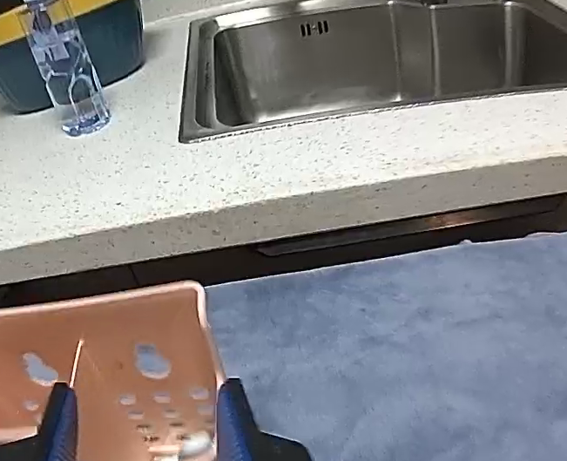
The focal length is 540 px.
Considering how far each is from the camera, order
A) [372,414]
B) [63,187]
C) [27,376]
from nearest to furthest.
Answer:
1. [27,376]
2. [372,414]
3. [63,187]

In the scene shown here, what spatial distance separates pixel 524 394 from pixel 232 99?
560 mm

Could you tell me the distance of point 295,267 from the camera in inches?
17.68

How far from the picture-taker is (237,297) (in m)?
0.41

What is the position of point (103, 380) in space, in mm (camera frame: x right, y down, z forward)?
(-83, 71, 237)

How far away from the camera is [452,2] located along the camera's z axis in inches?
30.95

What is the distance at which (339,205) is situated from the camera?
0.42 meters

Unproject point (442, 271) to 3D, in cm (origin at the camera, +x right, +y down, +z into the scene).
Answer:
(12.0, 2.9, 39.4)

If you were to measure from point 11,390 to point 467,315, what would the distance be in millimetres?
290

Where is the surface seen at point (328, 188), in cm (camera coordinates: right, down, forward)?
(3.5, -3.2, 41.2)

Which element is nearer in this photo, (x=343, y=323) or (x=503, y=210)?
(x=343, y=323)

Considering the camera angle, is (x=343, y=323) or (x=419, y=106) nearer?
(x=343, y=323)

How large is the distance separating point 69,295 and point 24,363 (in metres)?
0.22

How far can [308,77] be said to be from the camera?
85.9cm

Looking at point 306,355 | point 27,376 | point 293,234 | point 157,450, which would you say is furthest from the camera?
point 293,234

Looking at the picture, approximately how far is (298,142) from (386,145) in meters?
0.08

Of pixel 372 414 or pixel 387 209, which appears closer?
pixel 372 414

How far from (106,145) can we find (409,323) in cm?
34.8

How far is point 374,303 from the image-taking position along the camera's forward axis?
1.243 feet

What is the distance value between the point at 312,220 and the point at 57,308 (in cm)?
24.7

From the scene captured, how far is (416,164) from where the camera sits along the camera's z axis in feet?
1.39

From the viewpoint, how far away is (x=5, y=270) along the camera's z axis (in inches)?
16.69

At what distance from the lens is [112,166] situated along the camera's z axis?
488 mm
